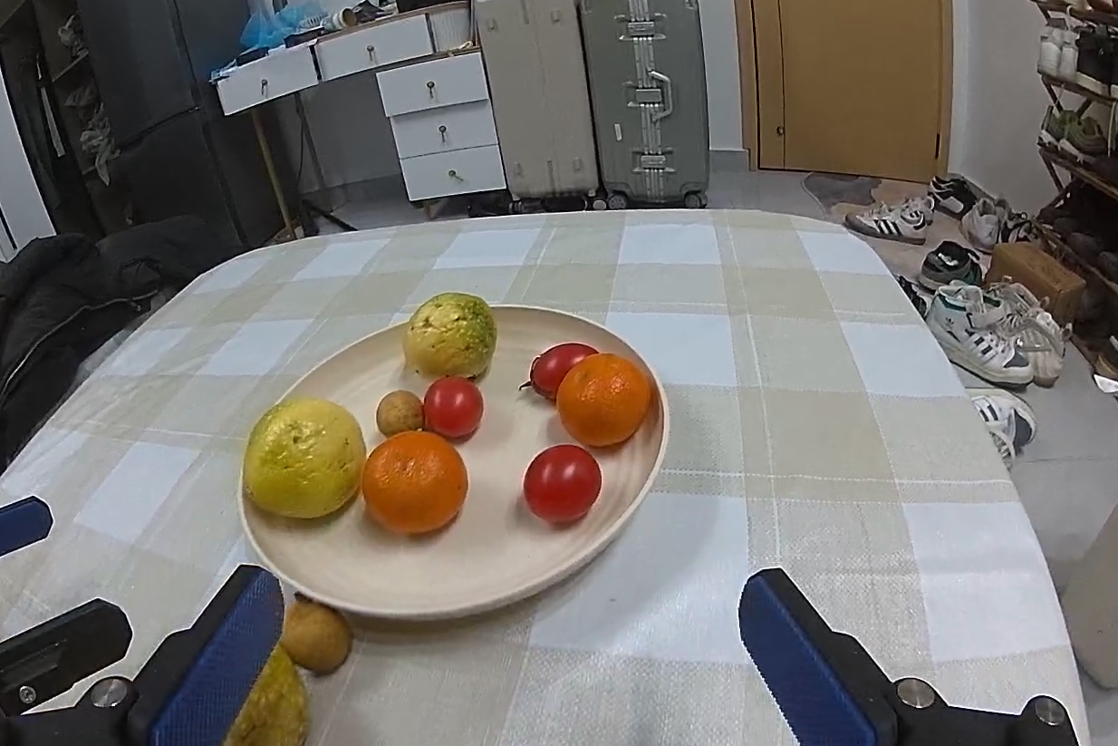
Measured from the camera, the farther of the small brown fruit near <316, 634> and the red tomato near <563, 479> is the red tomato.
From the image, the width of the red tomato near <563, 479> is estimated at 0.028 m.
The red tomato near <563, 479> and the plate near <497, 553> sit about 0.041 m from each other.
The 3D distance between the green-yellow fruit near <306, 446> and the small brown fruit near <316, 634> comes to 0.076 m.
